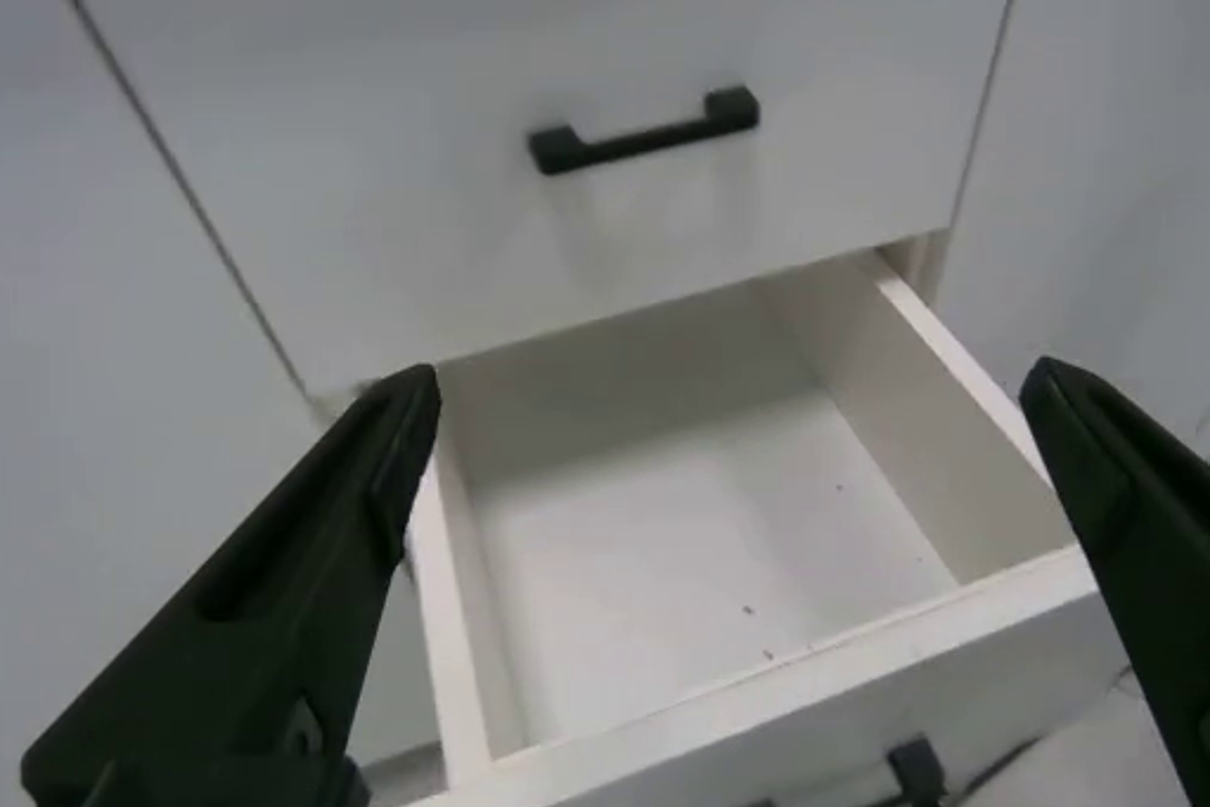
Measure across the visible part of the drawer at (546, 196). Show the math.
True size ≈ 39.0 cm
Edges: (197, 196), (953, 196)
Size in the image = 953 - 197 = 756 px
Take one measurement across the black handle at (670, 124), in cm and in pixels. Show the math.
True size ≈ 10.6 cm
Edges: (533, 155), (759, 104)
Size in the image = √((759 - 533)² + (155 - 104)²) = 232 px
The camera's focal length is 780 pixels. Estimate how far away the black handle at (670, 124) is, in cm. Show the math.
Depth = focal length · true size / size in the image = 780 · 10.6 / 232 = 35.6 cm
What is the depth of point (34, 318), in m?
0.322
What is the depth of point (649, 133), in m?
0.348
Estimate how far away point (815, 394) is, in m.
0.618
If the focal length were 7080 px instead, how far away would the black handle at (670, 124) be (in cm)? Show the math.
Depth = focal length · true size / size in the image = 7080 · 10.6 / 232 = 323.5 cm
